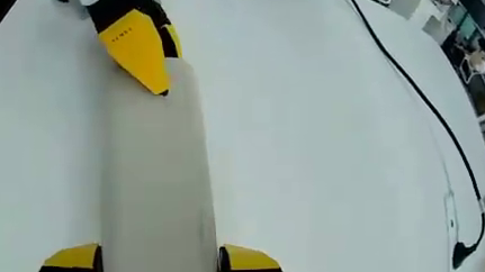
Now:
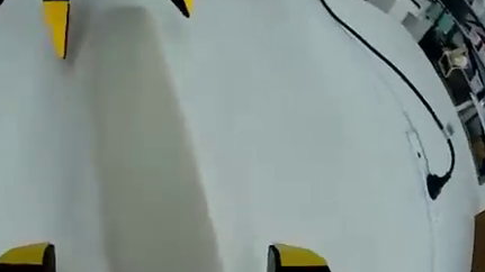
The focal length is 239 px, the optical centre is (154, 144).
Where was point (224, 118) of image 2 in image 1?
[264, 243]
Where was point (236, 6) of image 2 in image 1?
[282, 46]
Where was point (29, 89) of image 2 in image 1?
[20, 186]
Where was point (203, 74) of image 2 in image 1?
[243, 175]
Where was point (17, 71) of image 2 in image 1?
[4, 152]
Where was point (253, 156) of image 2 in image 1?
out of view
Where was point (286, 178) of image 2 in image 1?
out of view
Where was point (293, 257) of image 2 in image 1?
on the gripper
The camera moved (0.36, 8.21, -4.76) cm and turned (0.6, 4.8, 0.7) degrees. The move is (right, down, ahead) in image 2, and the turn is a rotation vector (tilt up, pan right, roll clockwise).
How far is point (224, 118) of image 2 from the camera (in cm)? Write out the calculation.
Same point in image 1: (264, 243)
Lens distortion: too large to triangulate
Estimated depth ≈ 17.9 cm
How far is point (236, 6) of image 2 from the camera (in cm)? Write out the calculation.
Same point in image 1: (282, 46)
Lens distortion: too large to triangulate
Estimated depth ≈ 25.9 cm
